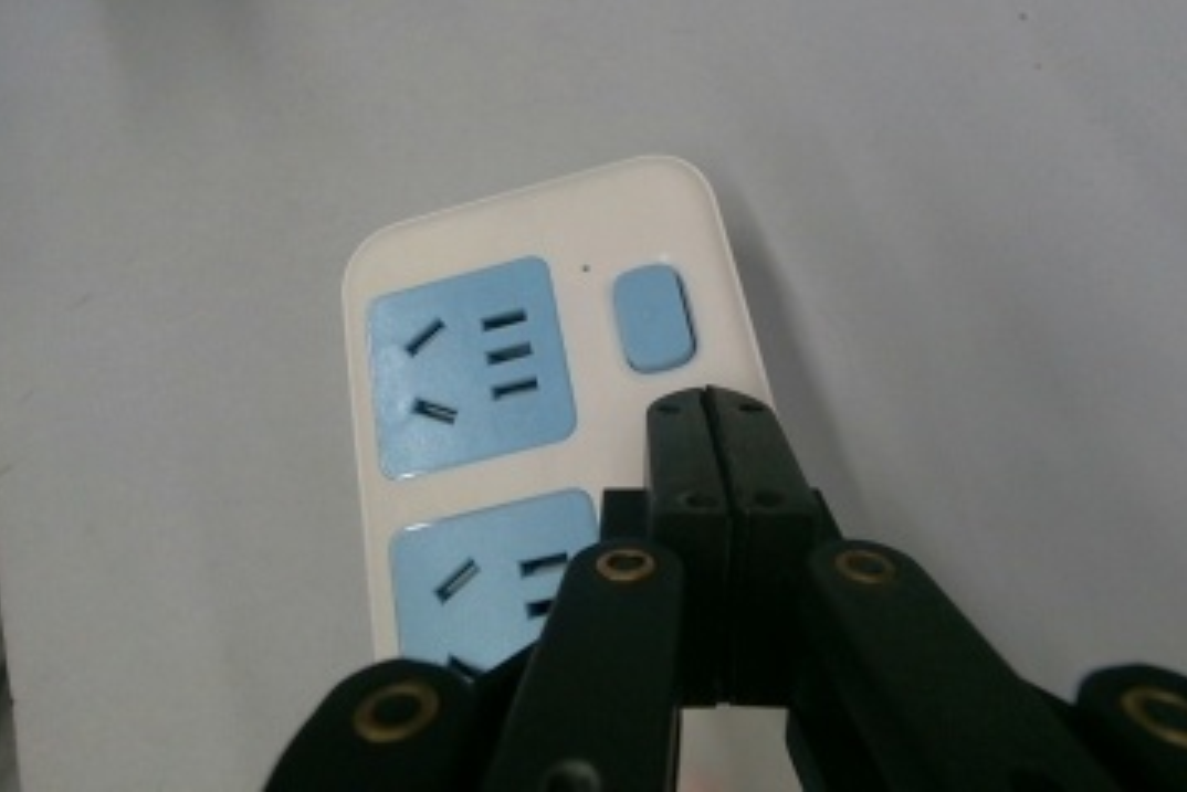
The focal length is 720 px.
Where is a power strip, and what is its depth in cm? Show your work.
Location: (545, 303)
Edge pixels: (359, 469), (759, 359)
Size in the image = √((759 - 359)² + (469 - 359)²) = 415 px
Actual size ≈ 6.9 cm
Distance = focal length · actual size / size in the image = 720 · 6.9 / 415 = 12.0 cm
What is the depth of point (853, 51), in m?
0.160
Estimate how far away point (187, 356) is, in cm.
16.8
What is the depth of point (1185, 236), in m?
0.137
